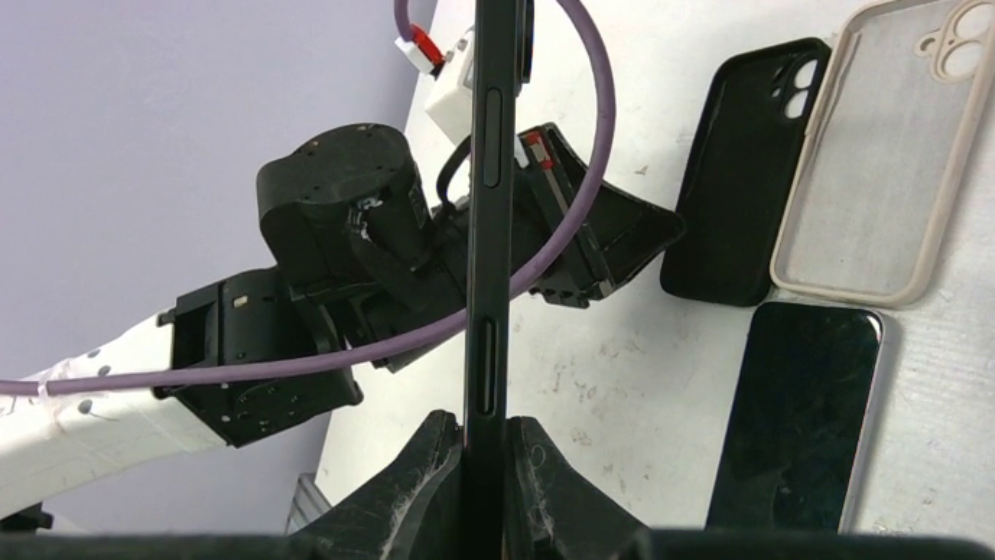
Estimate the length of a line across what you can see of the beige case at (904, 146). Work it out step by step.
Physical size ≈ 8.0 cm
Opposite edges: (812, 117), (963, 165)
Size in the image = √((963 - 812)² + (165 - 117)²) = 158 px
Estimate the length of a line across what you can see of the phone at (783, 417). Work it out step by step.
Physical size ≈ 6.8 cm
Opposite edges: (733, 408), (867, 434)
Size in the image = √((867 - 733)² + (434 - 408)²) = 136 px
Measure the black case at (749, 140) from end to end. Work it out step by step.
Physical size ≈ 15.5 cm
Opposite edges: (709, 301), (774, 46)
Size in the image = √((774 - 709)² + (301 - 46)²) = 263 px
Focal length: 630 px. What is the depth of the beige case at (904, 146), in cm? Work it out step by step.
Distance from the camera = focal length · physical size / size in the image = 630 · 8.0 / 158 = 31.9 cm
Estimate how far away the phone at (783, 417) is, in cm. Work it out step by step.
Distance from the camera = focal length · physical size / size in the image = 630 · 6.8 / 136 = 31.5 cm
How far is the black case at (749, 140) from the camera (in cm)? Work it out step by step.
Distance from the camera = focal length · physical size / size in the image = 630 · 15.5 / 263 = 37.1 cm
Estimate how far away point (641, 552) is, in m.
0.035
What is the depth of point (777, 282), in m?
0.332
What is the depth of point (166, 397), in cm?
29.6
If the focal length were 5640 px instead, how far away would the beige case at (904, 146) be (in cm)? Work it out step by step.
Distance from the camera = focal length · physical size / size in the image = 5640 · 8.0 / 158 = 285.6 cm
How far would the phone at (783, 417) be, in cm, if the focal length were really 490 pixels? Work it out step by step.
Distance from the camera = focal length · physical size / size in the image = 490 · 6.8 / 136 = 24.5 cm
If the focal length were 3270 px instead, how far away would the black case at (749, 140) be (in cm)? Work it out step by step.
Distance from the camera = focal length · physical size / size in the image = 3270 · 15.5 / 263 = 192.7 cm
